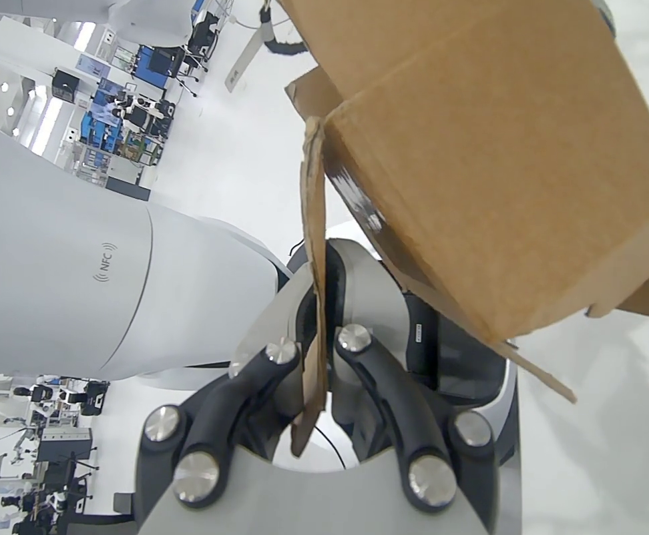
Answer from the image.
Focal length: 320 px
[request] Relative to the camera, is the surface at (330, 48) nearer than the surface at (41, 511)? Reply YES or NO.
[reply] YES
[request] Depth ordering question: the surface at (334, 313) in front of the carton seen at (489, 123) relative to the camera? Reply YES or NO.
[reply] NO
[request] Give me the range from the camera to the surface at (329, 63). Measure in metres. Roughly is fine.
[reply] ~0.09 m
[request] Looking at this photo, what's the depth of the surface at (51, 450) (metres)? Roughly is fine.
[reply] ~3.80 m
